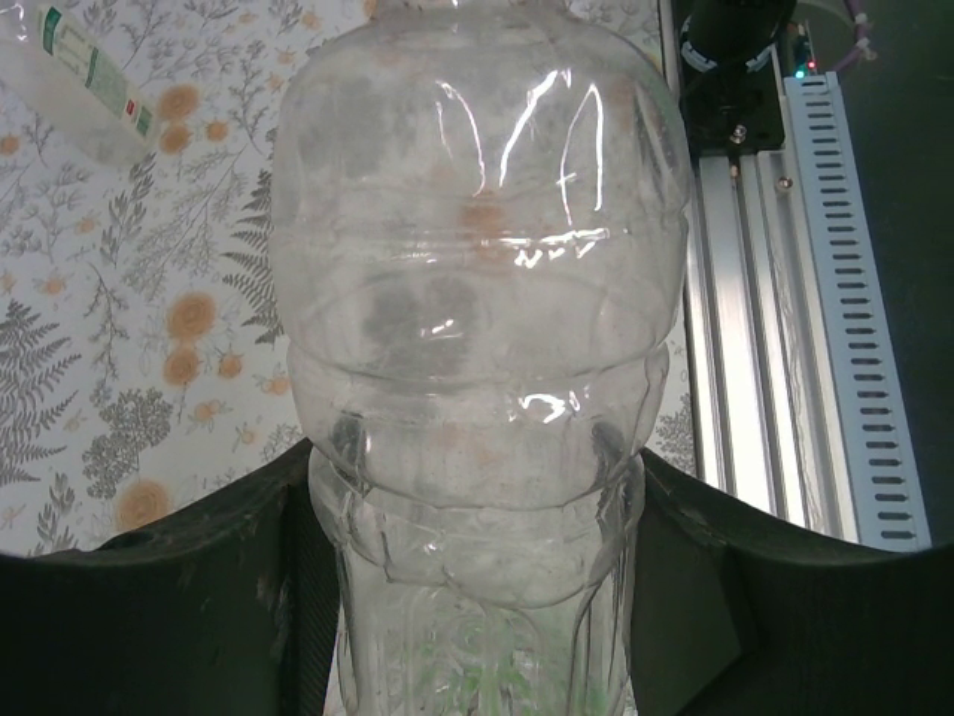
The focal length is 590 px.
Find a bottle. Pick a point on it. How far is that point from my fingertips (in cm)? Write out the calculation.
Where the fingertips would meet: pixel (476, 433), depth ≈ 14.9 cm
Bottle: pixel (54, 66), depth ≈ 41.1 cm
Ahead = object depth - fingertip depth = 41.1 - 14.9 = 26.2 cm
Right of the fingertips ≈ -29.7 cm
Down from the fingertips ≈ -22.7 cm
Straight-line distance = √(ahead² + right² + down²) = √(26.2² + (-29.7)² + (-22.7)²) = 45.6 cm
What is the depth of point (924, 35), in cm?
46.0
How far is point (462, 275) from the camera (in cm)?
7.3
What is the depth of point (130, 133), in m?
0.483
